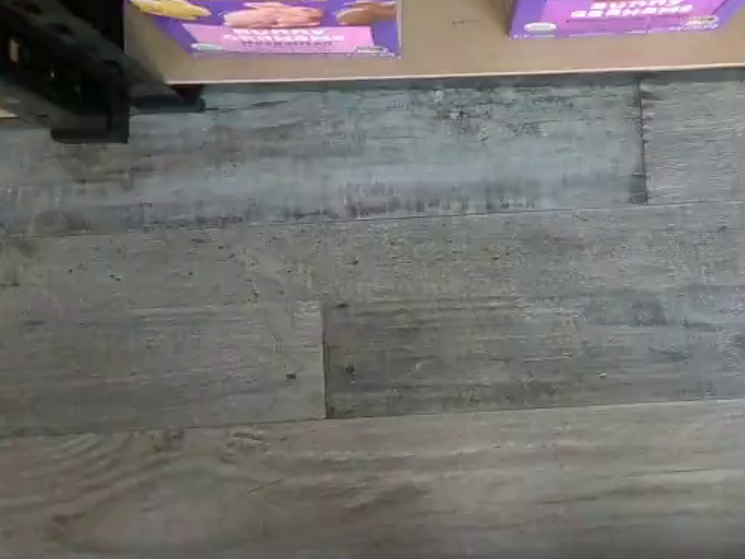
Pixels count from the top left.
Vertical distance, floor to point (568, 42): 70mm
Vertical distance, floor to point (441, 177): 0mm
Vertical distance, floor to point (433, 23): 69mm
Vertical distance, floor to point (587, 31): 85mm
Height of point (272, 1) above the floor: 205mm
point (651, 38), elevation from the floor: 71mm
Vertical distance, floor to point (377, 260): 0mm
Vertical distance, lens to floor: 655mm
